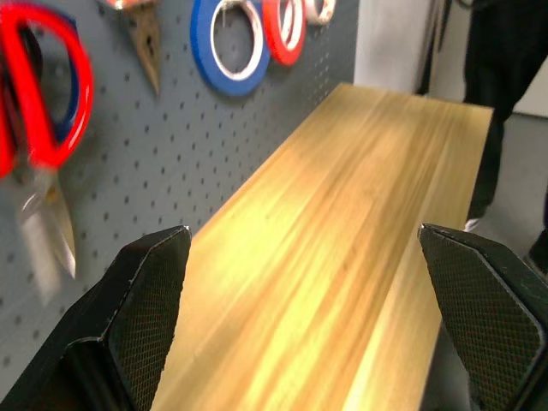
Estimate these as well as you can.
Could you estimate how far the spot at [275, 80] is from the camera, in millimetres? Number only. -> 456
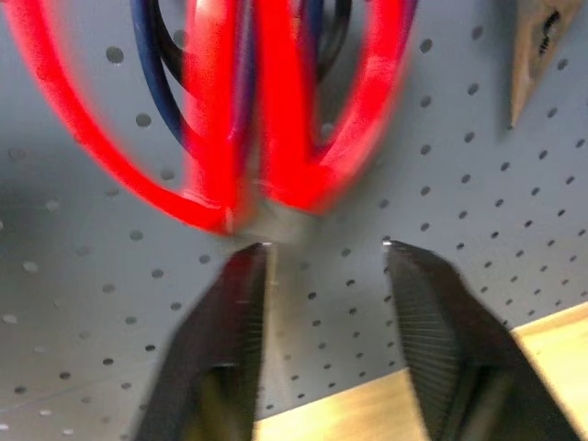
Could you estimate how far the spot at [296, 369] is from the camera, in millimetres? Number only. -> 237
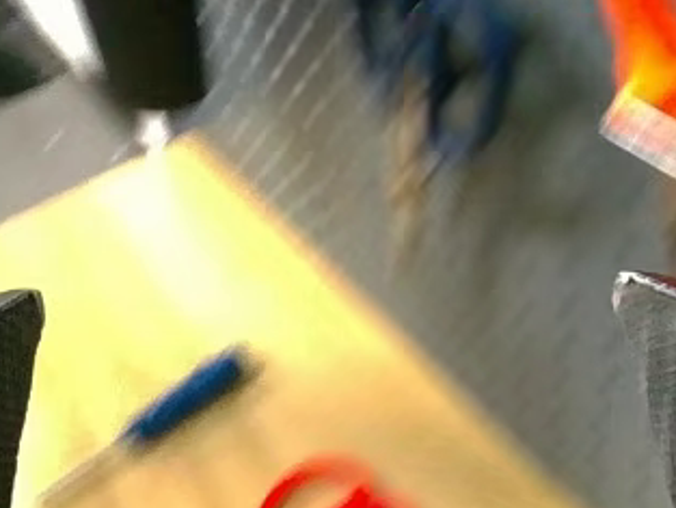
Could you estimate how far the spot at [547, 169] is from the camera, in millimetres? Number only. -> 307
